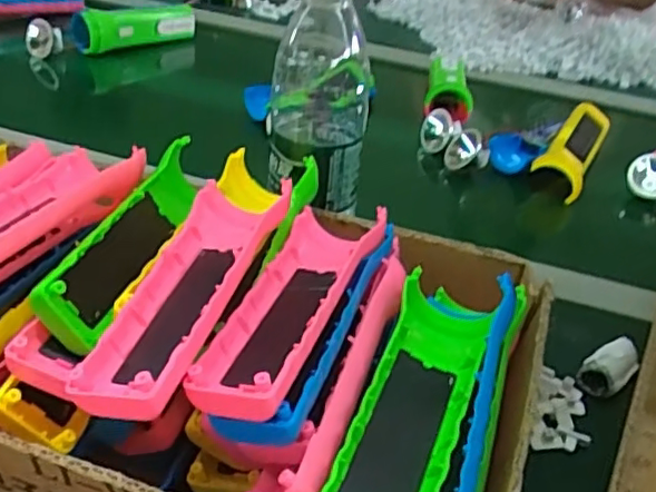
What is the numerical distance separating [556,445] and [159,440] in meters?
0.228

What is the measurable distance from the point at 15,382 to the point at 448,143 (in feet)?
1.738

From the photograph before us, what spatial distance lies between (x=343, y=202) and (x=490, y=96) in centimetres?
60.6

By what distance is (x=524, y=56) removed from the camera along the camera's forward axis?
998 millimetres

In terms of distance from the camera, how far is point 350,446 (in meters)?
0.275

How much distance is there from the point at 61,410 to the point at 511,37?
90.9 cm

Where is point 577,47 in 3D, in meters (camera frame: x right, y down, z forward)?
(0.361, -0.288, 0.999)

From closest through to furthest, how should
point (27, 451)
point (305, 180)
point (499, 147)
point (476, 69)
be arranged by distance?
point (27, 451) → point (305, 180) → point (499, 147) → point (476, 69)

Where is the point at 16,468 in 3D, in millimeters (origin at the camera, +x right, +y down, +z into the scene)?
(-134, 96, 297)

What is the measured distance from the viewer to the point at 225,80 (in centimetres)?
102.3

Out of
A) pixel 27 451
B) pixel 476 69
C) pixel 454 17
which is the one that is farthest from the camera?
pixel 454 17

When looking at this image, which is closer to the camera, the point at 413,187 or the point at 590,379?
the point at 590,379

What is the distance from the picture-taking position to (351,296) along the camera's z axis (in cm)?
34.3

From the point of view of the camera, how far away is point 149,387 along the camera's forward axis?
257mm

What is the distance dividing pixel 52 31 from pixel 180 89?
0.626 feet

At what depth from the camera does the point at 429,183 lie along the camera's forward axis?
0.766 m

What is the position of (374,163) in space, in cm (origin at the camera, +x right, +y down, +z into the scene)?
(5.2, -9.2, 76.4)

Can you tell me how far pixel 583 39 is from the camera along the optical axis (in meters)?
1.002

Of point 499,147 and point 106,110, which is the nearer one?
point 499,147

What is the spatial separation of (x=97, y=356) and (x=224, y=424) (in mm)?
60

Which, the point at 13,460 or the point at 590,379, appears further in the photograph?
the point at 590,379

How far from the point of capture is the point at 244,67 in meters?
1.026

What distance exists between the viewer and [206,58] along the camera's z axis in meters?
1.001
